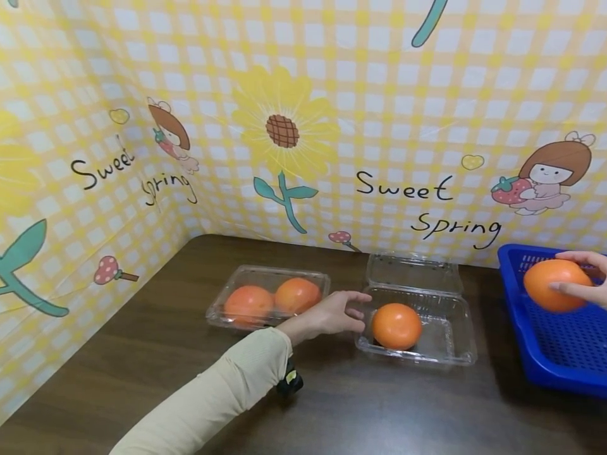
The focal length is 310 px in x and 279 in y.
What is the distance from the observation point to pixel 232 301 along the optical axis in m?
0.504

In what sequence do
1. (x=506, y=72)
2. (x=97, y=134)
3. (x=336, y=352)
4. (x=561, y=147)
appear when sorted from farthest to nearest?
(x=97, y=134) → (x=336, y=352) → (x=561, y=147) → (x=506, y=72)

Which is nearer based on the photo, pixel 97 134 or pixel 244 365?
pixel 244 365

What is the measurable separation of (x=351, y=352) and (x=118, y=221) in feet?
1.481

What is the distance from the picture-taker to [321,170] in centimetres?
51.5

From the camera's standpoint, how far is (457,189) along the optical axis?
46.5 cm

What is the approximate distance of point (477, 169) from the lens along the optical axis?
431 millimetres

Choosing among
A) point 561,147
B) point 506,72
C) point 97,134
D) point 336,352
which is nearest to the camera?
point 506,72

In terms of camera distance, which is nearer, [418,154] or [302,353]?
[418,154]

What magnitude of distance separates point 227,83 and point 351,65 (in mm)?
202

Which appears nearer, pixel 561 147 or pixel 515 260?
pixel 561 147

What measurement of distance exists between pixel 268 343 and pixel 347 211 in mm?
302

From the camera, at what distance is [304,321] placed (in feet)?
1.300

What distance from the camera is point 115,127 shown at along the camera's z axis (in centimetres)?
59.2

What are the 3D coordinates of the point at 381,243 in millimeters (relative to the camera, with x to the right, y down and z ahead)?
(162, 37, 624)

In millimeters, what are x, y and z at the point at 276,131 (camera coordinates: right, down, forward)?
(-40, -167, 494)

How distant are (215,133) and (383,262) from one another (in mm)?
414

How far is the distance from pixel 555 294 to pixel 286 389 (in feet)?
1.162

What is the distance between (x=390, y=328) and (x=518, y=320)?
0.577 ft

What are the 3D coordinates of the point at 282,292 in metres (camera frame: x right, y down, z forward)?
(-0.032, 0.120, 0.523)

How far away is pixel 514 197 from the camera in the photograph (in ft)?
1.489

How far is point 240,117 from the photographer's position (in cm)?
51.8

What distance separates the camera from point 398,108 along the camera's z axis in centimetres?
40.0
